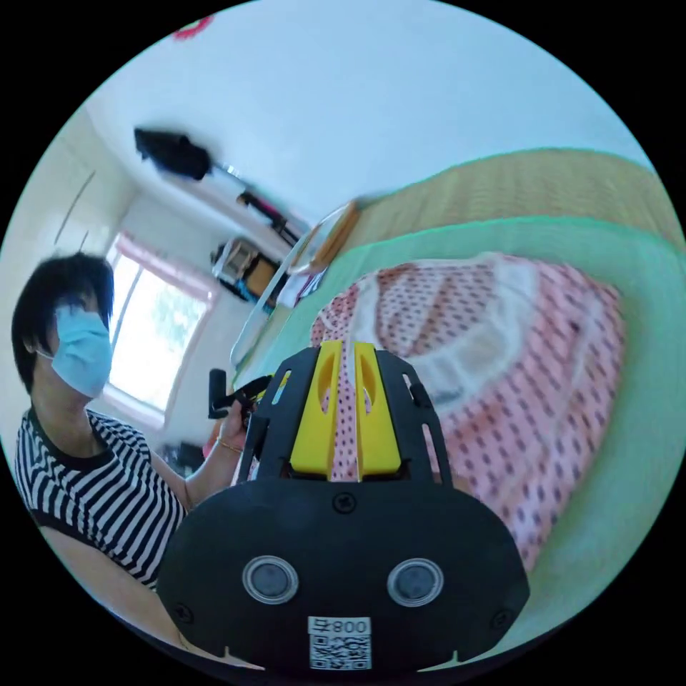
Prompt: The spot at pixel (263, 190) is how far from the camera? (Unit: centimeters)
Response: 126.7 cm

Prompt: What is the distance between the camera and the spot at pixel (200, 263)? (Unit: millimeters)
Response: 3223 mm

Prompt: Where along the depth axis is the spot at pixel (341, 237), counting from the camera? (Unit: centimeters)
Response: 98.7 cm

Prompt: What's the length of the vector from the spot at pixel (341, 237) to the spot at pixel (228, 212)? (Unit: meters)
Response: 2.462 m

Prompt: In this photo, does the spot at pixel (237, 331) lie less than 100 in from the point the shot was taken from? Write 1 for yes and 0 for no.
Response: 0

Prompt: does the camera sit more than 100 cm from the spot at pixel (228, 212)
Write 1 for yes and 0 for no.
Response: 1

